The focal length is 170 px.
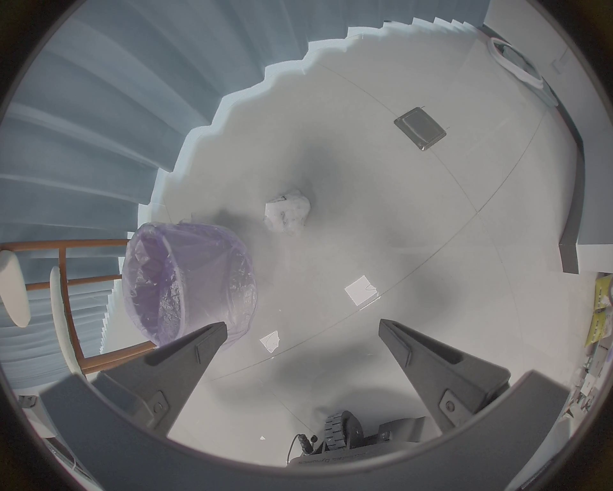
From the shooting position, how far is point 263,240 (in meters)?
0.429

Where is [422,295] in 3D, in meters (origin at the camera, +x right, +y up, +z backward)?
(0.281, -0.120, -0.337)

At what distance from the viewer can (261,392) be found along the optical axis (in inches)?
16.97

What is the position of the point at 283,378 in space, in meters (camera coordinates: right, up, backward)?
(-0.066, -0.401, -0.412)

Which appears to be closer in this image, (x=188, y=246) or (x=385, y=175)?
(x=188, y=246)

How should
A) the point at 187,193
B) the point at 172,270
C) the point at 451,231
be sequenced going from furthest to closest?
1. the point at 187,193
2. the point at 451,231
3. the point at 172,270

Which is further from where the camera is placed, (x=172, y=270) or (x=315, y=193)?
(x=315, y=193)

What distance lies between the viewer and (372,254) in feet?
1.206

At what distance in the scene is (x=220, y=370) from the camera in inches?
18.29

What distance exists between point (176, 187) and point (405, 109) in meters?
0.800

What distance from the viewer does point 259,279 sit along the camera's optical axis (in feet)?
1.415

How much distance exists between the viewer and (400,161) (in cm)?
35.3

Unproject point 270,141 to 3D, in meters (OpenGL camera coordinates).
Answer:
(-0.101, 0.300, -0.425)

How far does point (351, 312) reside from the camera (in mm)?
375

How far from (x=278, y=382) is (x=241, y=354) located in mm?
148

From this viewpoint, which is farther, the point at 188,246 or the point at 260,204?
the point at 260,204

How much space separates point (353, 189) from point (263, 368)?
569mm

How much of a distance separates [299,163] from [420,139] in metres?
0.333

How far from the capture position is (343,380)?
0.373m

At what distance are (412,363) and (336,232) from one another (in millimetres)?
341

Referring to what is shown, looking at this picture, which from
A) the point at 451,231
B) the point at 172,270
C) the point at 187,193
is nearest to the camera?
the point at 172,270

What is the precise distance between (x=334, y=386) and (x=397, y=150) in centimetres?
66.2

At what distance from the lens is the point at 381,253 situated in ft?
1.192
